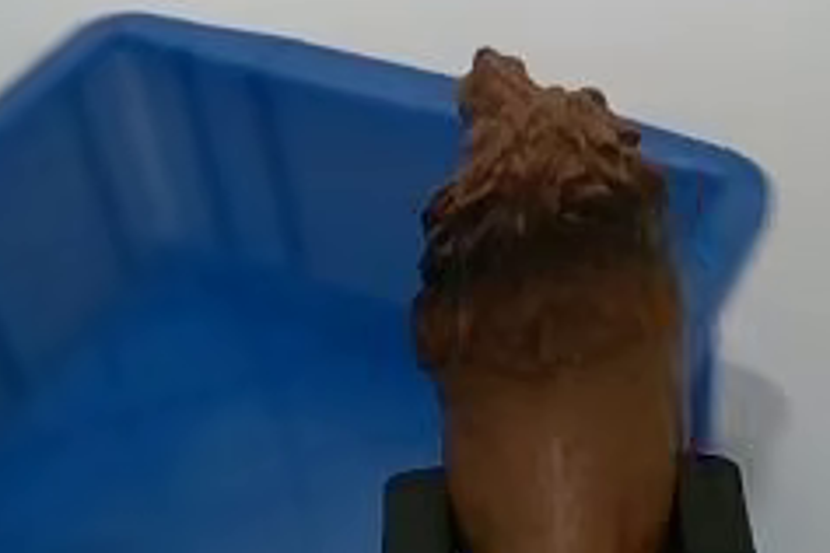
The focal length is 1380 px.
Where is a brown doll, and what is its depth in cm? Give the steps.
Location: (548, 316)
Edge pixels: (446, 421), (681, 421)
Size in the image = 681 - 446 = 235 px
Real size ≈ 2.8 cm
Distance from the camera = focal length × real size / size in the image = 1380 × 2.8 / 235 = 16.4 cm
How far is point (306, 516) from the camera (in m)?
0.308
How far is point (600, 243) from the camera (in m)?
0.163
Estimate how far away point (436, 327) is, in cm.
16.5
